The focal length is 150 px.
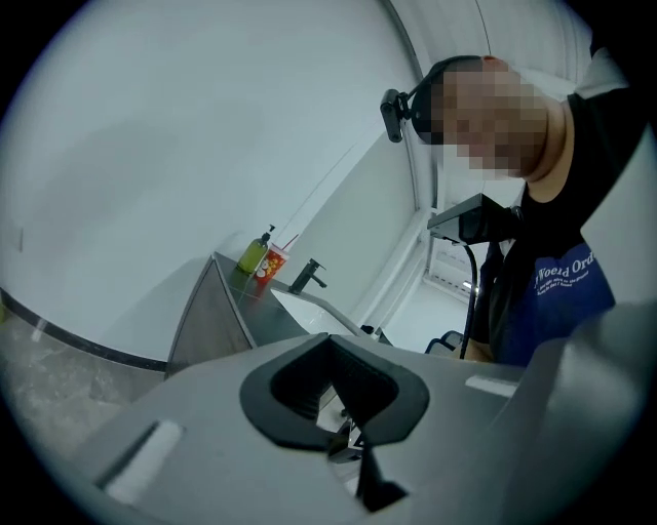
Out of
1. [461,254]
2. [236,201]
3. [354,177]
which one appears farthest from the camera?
[461,254]

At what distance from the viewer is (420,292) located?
166.28 inches

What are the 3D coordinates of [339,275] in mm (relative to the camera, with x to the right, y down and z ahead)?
(122, 129, 1388)

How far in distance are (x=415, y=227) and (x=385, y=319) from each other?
2.243 metres

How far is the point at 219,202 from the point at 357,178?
93.3 centimetres

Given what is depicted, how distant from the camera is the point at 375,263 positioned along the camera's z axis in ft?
5.925

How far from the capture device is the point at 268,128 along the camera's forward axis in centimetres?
43.8

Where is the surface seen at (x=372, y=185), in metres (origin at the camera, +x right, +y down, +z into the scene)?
(0.385, -0.634, 1.178)

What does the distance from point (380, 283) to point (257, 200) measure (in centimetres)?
182.5

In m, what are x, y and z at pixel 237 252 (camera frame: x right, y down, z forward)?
(-0.352, -0.034, 0.569)

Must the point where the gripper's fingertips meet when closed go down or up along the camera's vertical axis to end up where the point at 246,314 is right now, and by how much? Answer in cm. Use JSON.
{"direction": "down", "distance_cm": 5.4}

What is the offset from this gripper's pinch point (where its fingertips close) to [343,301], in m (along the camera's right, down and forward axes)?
(0.187, 0.401, 1.562)

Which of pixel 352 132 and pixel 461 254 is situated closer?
pixel 352 132

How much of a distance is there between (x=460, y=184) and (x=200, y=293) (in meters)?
2.659

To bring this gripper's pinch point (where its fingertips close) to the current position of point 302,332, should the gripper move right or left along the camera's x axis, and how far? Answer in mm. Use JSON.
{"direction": "left", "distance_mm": 68}

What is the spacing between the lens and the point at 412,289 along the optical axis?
141.48 inches

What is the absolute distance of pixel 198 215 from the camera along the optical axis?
16.62 inches

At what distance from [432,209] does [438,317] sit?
3.288m

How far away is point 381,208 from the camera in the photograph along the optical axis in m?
1.419

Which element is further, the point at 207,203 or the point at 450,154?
the point at 450,154

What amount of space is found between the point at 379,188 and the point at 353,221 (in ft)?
1.385

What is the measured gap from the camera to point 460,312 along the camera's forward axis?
3392 mm

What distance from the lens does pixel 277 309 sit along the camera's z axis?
1.364 ft

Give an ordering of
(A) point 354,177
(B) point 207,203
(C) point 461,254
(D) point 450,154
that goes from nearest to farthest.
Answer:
(B) point 207,203, (A) point 354,177, (D) point 450,154, (C) point 461,254

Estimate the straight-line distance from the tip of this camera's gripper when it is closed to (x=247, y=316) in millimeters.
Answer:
242

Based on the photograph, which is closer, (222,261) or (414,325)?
(222,261)

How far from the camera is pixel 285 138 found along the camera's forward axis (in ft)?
1.634
